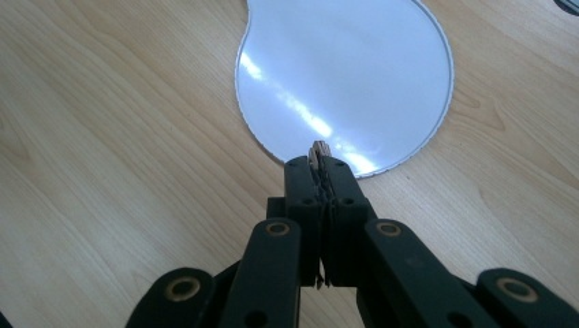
How far off is the point at (116, 53) from whoever took this picture in inches? That's 10.4 inches.
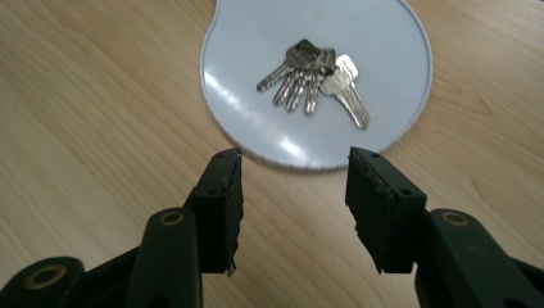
How far off is the point at (217, 235) from whoever took this picture in inches? That's 2.9 inches.
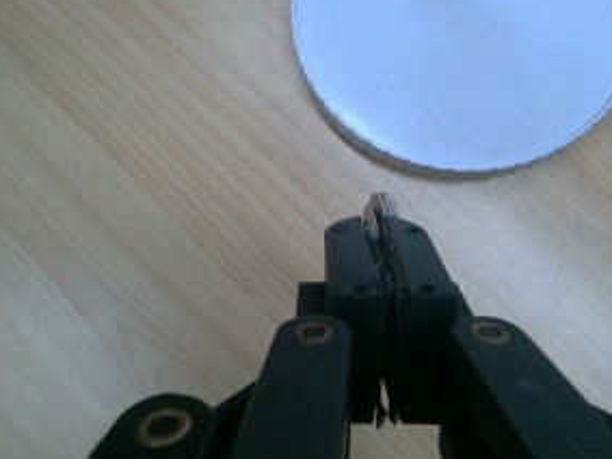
How far off is the point at (35, 366) from whoever took this picture in inches? That's 9.5 inches.
